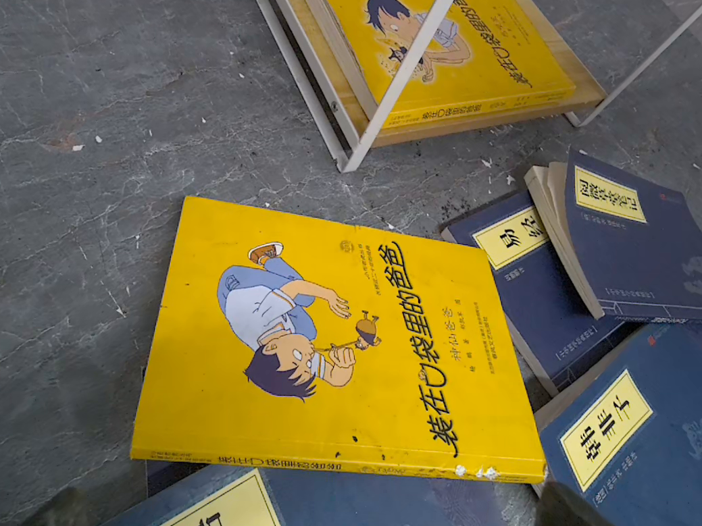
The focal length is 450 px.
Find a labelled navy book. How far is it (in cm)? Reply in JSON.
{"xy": [645, 267], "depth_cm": 35.8}
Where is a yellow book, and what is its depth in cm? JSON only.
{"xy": [334, 356], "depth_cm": 24.9}
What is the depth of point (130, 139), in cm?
30.8
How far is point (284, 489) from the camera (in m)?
0.219
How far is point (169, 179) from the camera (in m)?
0.304
